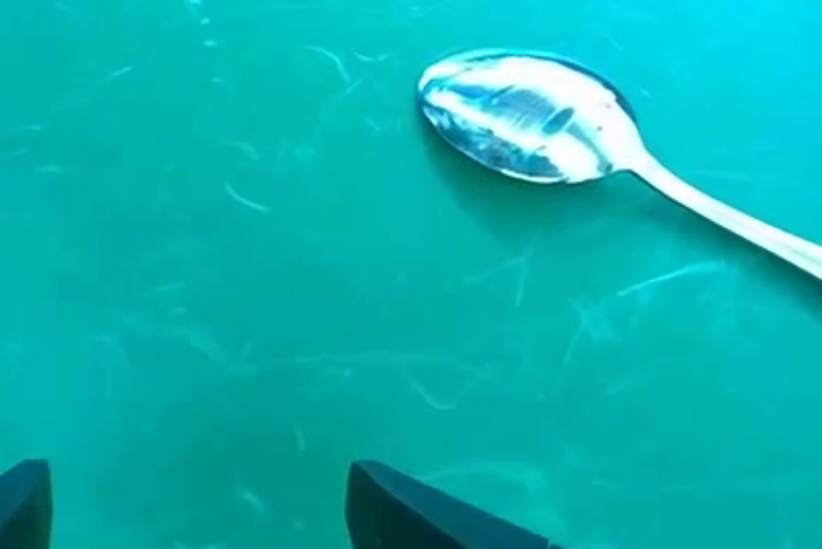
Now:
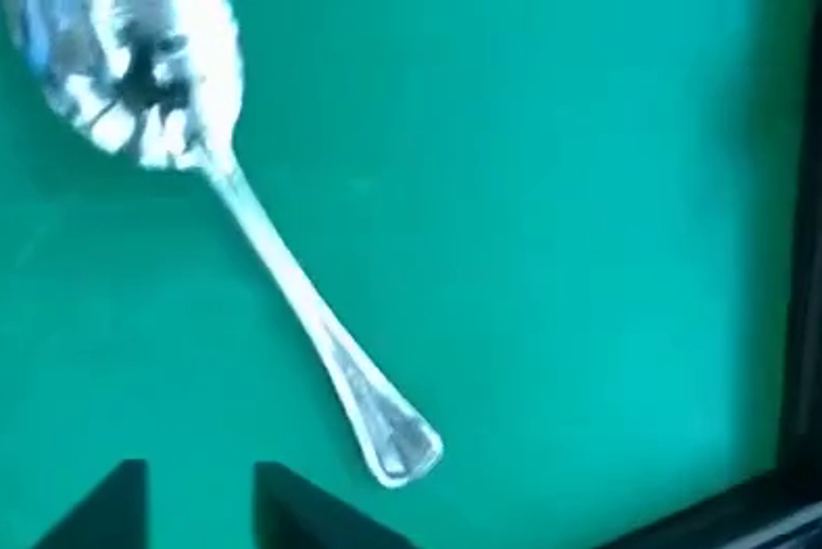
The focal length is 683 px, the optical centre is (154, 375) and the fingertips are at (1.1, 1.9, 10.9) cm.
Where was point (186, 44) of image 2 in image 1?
[574, 112]
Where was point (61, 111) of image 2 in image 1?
[494, 167]
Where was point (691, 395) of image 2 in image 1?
out of view
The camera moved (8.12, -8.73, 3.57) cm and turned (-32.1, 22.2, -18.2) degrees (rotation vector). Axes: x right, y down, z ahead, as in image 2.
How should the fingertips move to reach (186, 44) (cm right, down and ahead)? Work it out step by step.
In image 1: (574, 112)
Lens distortion: small
Corrected for the turn = (574, 112) rotated by (32.1, -22.2, 18.2) degrees = (486, -221)
Disparity in x = 486 − 186 = 300 px
Pixels from centre = 486 − 154 = 332 px
Depth = (focal length × move right − pixels from centre × move ahead) / disparity = (683 × 8.12 − 332 × 3.57) / 300 = (5545.96 − 1185.24) / 300 = 4360.72 / 300 = 14.5 cm
Right of the camera = (x − centre x) × depth / focal length = (186 − 154) × 14.5 / 683 = 0.7 cm
Down from the camera = (y − centre y) × depth / focal length = (44 − 375) × 14.5 / 683 = -7.0 cm
Offset = (right, down, depth) − fingertips = (0.7, -7.0, 14.5) − (1.1, 1.9, 10.9) = (-0.4, -8.9, 3.6) cm
Between the fingers? no
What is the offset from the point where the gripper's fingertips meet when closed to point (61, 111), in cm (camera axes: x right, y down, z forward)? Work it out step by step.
In image 1: (494, 167)
Lens distortion: small
Corrected for the turn = (494, 167) rotated by (32.1, -22.2, 18.2) degrees = (385, -197)
Disparity in x = 385 − 61 = 324 px
Pixels from centre = 385 − 154 = 231 px
Depth = (focal length × move right − pixels from centre × move ahead) / disparity = (683 × 8.12 − 231 × 3.57) / 324 = (5545.96 − 824.67) / 324 = 4721.29 / 324 = 14.6 cm
Right of the camera = (x − centre x) × depth / focal length = (61 − 154) × 14.6 / 683 = -2.0 cm
Down from the camera = (y − centre y) × depth / focal length = (111 − 375) × 14.6 / 683 = -5.6 cm
Offset = (right, down, depth) − fingertips = (-2.0, -5.6, 14.6) − (1.1, 1.9, 10.9) = (-3.1, -7.5, 3.7) cm
Between the fingers? no
